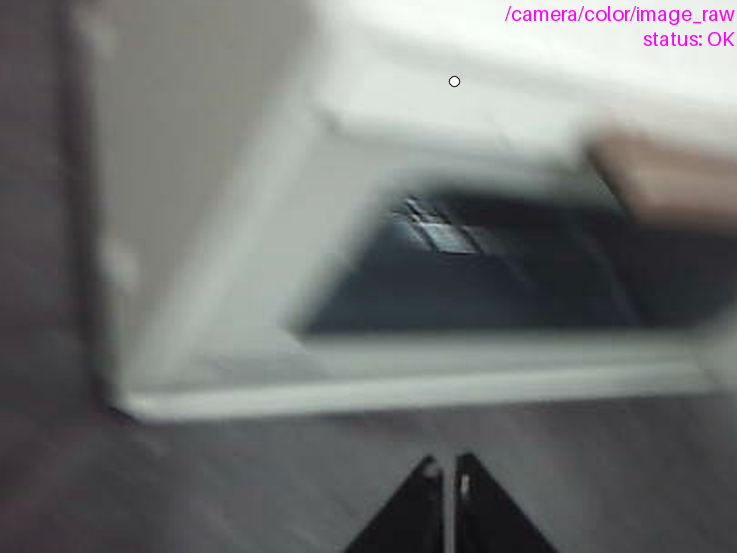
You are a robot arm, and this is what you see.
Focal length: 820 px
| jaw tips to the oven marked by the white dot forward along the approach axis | 9.1cm |
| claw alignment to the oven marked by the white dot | left 0.0cm; up 4.8cm |
